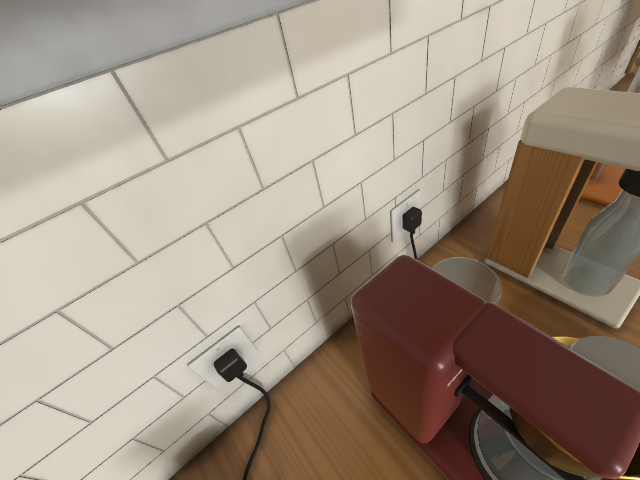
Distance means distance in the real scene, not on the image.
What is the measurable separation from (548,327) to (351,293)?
368 millimetres

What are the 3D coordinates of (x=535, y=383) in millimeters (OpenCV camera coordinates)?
(162, 108, 221)

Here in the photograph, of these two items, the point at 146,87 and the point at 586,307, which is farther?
the point at 586,307

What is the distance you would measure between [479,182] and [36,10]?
80.7 cm

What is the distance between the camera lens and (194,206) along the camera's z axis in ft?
1.010

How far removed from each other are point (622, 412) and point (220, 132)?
15.25 inches

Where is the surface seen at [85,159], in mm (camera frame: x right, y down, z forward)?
(-187, -64, 234)

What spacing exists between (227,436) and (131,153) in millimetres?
501

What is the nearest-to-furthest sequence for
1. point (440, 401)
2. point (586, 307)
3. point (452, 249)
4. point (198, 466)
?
point (440, 401) < point (198, 466) < point (586, 307) < point (452, 249)

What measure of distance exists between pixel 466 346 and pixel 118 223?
0.328m

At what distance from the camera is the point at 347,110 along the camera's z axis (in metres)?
0.377

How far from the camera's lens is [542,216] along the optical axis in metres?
0.506

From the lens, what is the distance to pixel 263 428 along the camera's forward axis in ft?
1.691

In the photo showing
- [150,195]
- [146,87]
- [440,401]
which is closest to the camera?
[146,87]

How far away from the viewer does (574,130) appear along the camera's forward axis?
404 millimetres

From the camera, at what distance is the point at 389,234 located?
0.582 metres

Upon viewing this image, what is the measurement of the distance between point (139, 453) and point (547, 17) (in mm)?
1047

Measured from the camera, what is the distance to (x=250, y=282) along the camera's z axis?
16.00 inches

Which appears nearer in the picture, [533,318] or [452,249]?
[533,318]

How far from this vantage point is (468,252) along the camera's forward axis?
704 millimetres

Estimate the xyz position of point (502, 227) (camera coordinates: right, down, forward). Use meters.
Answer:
(0.360, -0.025, 0.581)

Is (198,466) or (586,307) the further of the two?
(586,307)

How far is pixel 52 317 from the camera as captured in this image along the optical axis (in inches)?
10.67
